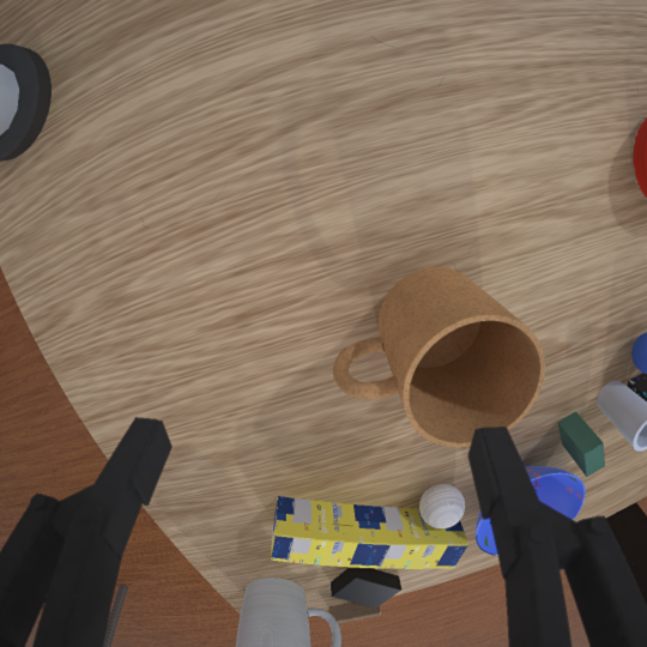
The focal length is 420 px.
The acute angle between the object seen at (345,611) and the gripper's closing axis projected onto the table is 16 deg.
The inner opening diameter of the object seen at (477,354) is 3.1 inches.
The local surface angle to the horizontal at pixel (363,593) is 0 deg.
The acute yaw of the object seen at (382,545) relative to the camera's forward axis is 74 deg.
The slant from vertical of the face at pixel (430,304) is 0 deg.
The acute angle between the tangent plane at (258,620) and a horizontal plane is 87 deg.
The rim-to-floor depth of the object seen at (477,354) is 3.7 inches.
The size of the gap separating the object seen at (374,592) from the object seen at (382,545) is 2.3 inches.
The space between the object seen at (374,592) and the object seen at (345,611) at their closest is 0.4 inches.
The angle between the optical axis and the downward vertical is 23 deg.
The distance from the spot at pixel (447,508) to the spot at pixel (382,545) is 2.6 inches.
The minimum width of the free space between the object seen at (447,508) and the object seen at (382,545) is 0.2 inches.
